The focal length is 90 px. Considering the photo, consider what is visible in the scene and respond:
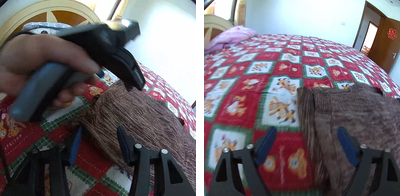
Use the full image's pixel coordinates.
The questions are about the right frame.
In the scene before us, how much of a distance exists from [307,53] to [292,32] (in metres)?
1.673

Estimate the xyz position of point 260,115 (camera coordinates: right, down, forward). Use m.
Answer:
(-0.073, 0.030, 0.147)

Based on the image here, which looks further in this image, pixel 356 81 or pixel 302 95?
pixel 356 81

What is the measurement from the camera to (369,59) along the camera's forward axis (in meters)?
0.711

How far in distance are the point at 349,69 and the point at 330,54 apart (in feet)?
0.616

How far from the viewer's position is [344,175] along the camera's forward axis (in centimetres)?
8.5

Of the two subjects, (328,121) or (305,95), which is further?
(305,95)

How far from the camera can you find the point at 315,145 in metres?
0.118

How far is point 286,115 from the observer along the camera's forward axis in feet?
0.521

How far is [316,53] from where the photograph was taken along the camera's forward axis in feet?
1.473

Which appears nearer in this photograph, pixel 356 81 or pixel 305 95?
pixel 305 95

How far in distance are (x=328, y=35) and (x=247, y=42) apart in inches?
69.29

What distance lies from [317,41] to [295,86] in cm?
79.5

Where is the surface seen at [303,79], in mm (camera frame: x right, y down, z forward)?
(4, -53, 253)

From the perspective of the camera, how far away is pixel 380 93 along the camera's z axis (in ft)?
0.793

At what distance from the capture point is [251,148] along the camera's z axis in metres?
0.067

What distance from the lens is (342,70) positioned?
32.6 cm
